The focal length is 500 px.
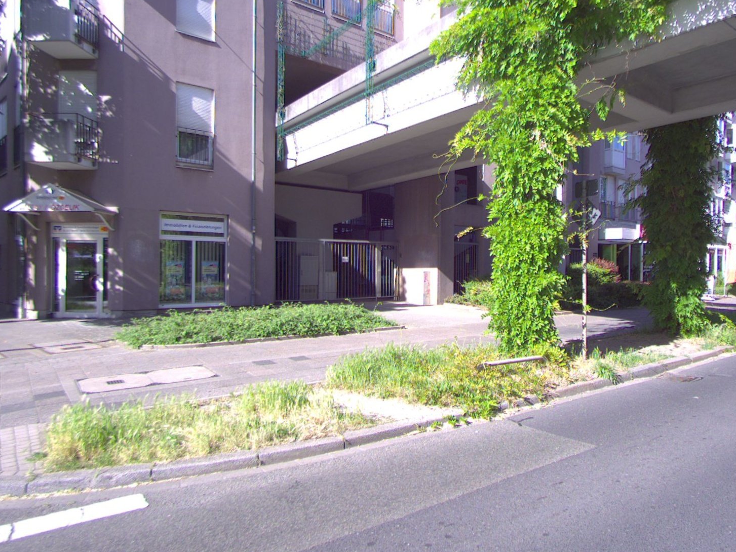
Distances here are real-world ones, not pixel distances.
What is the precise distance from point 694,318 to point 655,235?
191 cm

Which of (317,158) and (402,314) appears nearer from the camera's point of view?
(402,314)

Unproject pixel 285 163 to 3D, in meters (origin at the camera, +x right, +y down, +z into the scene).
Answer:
(-2.61, -3.49, 16.26)

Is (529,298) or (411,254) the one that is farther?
(411,254)

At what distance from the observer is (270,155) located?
624 inches

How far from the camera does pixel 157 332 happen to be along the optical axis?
30.2ft

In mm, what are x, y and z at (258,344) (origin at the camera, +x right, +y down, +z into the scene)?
(-1917, 1164, 9031)

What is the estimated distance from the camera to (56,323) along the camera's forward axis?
12.4 metres

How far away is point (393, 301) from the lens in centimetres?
1796

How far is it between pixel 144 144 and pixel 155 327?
6.40 metres

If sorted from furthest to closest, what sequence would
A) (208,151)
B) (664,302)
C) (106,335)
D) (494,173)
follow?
(208,151)
(664,302)
(106,335)
(494,173)

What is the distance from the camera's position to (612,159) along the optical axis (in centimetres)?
2667

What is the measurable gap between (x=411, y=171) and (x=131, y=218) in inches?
334

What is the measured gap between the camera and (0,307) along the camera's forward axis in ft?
55.2

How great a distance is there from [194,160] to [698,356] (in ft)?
43.3

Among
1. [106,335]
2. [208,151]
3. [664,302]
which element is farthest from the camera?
[208,151]

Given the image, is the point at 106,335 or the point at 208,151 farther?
the point at 208,151

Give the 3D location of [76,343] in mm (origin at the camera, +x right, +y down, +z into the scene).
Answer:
(-5207, 1168, 9338)

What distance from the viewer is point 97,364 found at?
24.5 ft

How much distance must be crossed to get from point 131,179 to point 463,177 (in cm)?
1635

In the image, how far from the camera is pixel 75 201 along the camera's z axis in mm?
12623

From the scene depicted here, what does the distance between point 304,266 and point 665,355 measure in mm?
12519

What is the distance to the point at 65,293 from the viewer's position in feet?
45.7
